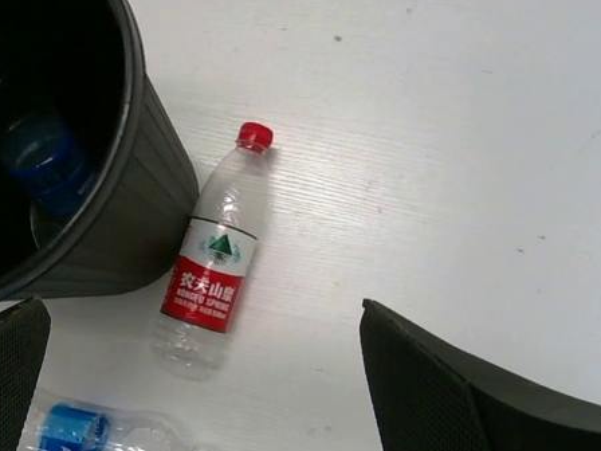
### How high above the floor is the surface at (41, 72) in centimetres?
14.9 cm.

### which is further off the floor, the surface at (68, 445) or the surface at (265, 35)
The surface at (68, 445).

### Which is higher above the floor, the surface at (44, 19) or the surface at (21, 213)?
The surface at (44, 19).

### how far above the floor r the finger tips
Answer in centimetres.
35.4 cm.

